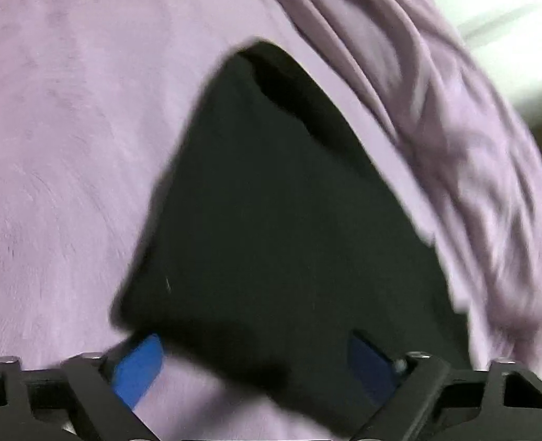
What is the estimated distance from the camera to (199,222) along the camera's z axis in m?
0.20

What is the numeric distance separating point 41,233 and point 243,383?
0.11 metres

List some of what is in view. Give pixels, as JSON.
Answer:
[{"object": "black garment", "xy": [284, 230]}]

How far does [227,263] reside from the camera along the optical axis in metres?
0.19

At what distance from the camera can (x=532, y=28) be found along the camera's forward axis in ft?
5.08

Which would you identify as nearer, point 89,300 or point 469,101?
point 89,300

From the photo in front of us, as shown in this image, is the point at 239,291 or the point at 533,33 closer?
the point at 239,291

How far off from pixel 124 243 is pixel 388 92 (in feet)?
1.54

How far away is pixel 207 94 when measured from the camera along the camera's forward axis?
0.822 ft

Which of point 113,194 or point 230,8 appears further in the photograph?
point 230,8

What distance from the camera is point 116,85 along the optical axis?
19.3 centimetres

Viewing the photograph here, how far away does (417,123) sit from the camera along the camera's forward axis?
54.7 centimetres

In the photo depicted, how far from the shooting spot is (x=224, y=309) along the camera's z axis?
0.577 feet

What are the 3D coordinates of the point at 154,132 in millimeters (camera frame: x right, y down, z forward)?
(-63, -49, 203)

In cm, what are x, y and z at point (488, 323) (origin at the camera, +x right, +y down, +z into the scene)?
(45.0, 20.5, 69.3)

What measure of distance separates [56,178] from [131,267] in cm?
5.1

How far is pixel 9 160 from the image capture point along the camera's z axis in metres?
0.13

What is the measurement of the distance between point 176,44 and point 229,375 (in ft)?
0.71
